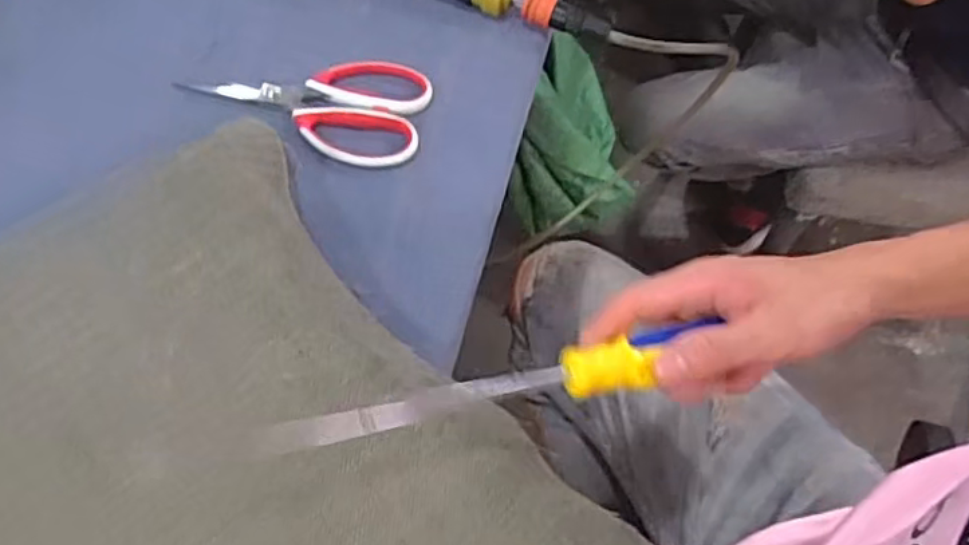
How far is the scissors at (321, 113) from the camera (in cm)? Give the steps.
Opposite edges: (175, 85), (432, 85)
True size across the line of sight ≈ 19.7 cm
Apparent size = 432 - 175 = 257 px
Focal length ≈ 830 px
Distance from the camera = focal length × true size / apparent size = 830 × 19.7 / 257 = 63.6 cm
